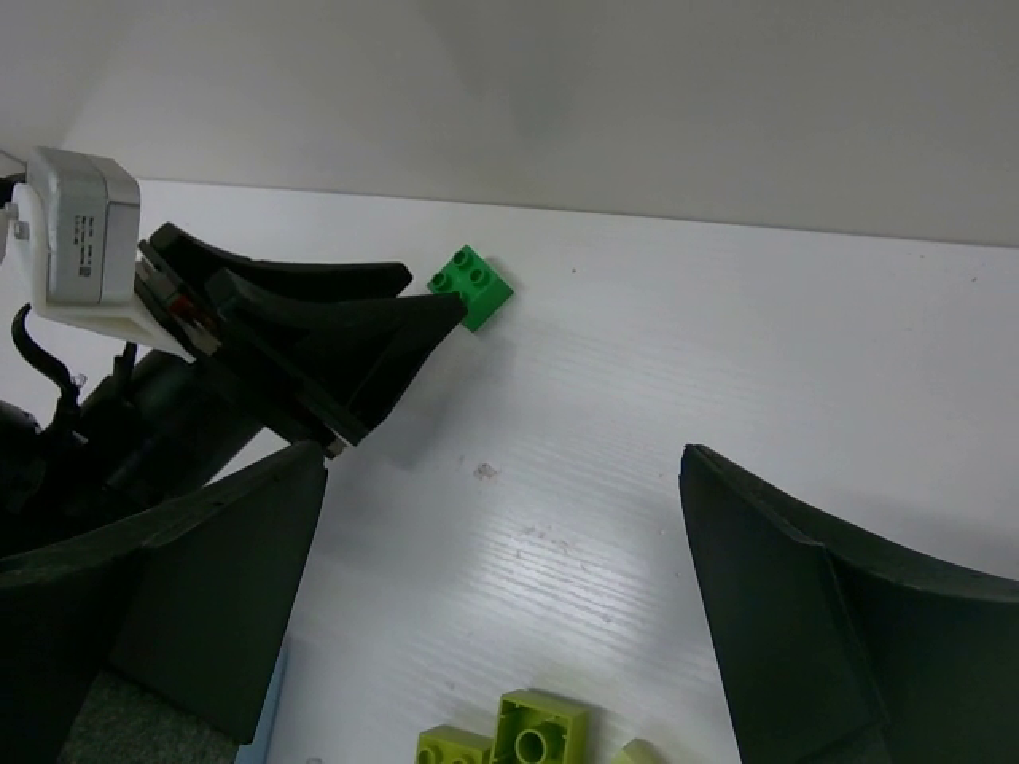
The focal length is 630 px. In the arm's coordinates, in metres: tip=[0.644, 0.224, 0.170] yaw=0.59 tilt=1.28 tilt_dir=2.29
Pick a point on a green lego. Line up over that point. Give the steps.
Green lego: at (468, 277)
Where the gripper would land: (647, 535)
Offset right in the image ≈ -0.078 m
Offset up in the image ≈ 0.132 m
Image right, in the arm's axes = (cos(yaw), sin(yaw)) = (cos(0.59), sin(0.59)) = (0.831, 0.556)
Image up, in the arm's axes = (-sin(yaw), cos(yaw)) = (-0.556, 0.831)
Move = offset right × image right + offset up × image up = -0.078 × (0.831, 0.556) + 0.132 × (-0.556, 0.831) = (-0.138, 0.066) m
Target = tip + move = (0.644, 0.224) + (-0.138, 0.066) = (0.506, 0.290) m
Length of the move = √((-0.138)² + 0.066²) = 0.153 m
Lined up before moving (within 0.02 m)? 0.153 ≥ 0.02, so no
